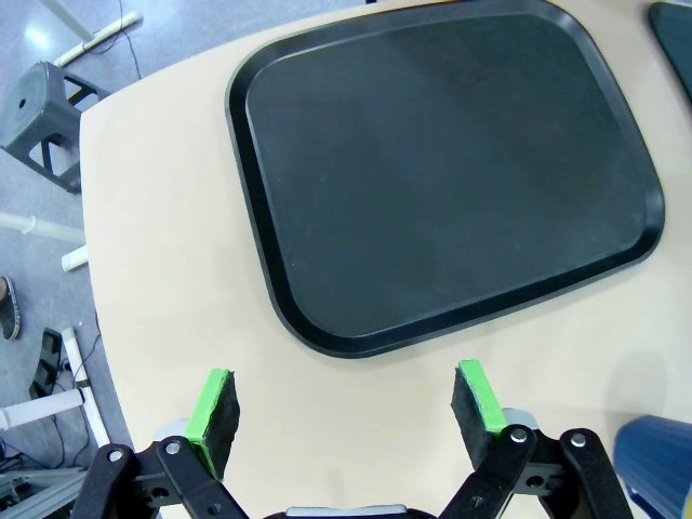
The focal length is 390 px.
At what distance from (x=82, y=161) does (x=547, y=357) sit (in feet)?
1.464

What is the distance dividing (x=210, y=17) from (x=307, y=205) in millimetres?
1459

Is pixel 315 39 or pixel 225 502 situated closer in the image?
pixel 225 502

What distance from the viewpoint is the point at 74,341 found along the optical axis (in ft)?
3.800

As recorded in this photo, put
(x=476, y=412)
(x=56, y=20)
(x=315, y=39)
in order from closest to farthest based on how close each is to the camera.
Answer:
(x=476, y=412), (x=315, y=39), (x=56, y=20)

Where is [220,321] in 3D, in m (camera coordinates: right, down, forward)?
(-0.095, 0.043, 0.287)

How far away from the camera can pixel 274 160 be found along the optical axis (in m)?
0.291

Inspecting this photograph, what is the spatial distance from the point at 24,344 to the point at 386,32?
1.701 metres

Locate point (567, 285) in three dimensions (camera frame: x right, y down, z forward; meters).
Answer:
(0.166, 0.015, 0.260)

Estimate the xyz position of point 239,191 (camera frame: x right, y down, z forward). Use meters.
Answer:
(-0.082, -0.058, 0.295)

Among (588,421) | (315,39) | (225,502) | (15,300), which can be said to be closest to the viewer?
(225,502)

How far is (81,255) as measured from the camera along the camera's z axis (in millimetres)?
1178

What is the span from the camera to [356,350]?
0.266 m

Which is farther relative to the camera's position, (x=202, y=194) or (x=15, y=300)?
(x=15, y=300)

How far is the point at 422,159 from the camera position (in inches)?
11.21

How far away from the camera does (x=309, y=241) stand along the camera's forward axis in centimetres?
28.4

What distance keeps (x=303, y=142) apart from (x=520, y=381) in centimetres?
24.8

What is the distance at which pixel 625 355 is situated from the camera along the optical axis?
0.264 m

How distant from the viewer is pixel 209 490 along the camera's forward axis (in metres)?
0.079

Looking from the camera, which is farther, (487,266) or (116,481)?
(487,266)

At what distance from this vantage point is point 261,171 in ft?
0.954

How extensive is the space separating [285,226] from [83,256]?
1.254m

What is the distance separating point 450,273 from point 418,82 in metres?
0.155
